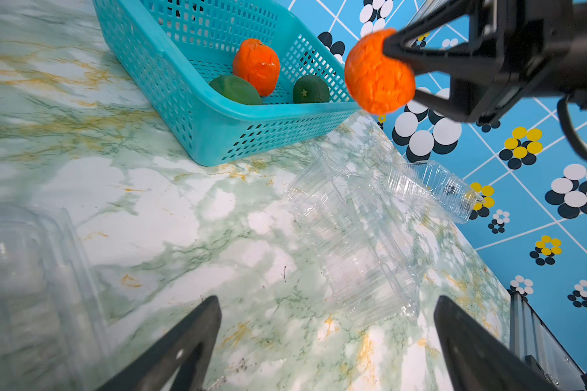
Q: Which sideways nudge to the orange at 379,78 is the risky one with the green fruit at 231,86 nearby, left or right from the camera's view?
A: left
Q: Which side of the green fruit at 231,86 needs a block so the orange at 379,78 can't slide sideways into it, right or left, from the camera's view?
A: right
